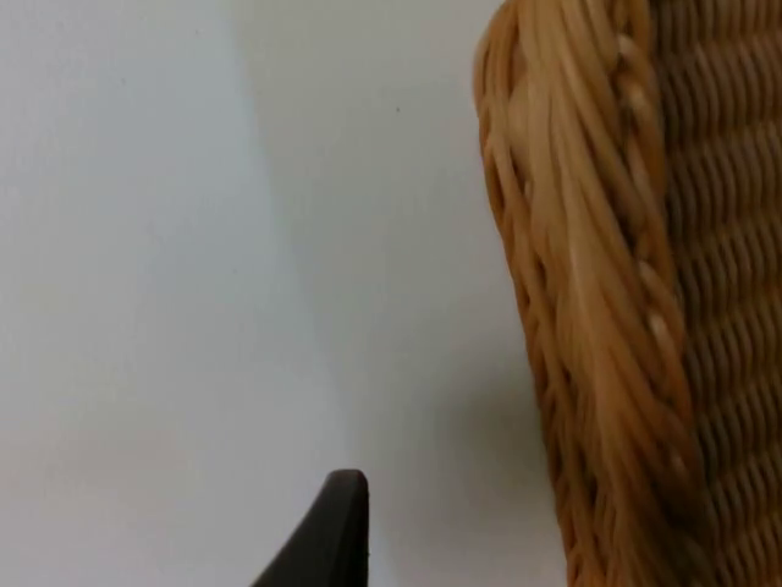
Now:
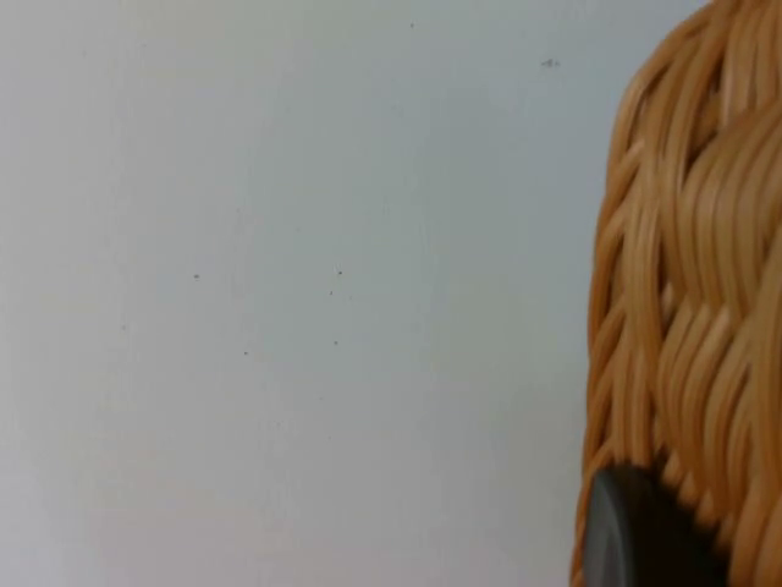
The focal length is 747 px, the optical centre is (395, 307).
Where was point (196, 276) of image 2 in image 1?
out of view
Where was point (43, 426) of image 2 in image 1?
out of view
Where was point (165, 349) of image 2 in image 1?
out of view
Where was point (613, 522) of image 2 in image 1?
on the gripper
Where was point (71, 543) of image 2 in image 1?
out of view
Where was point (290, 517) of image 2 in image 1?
out of view
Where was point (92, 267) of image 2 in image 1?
out of view
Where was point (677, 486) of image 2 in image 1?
moved
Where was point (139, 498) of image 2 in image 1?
out of view
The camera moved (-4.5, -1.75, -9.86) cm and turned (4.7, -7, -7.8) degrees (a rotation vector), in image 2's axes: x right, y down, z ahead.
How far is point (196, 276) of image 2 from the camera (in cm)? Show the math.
Match in image 1: out of view, so can't triangulate
Depth by eye ~ 21.6 cm
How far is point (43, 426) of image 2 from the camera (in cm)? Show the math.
Match in image 1: out of view, so can't triangulate
Depth by eye ~ 20.9 cm
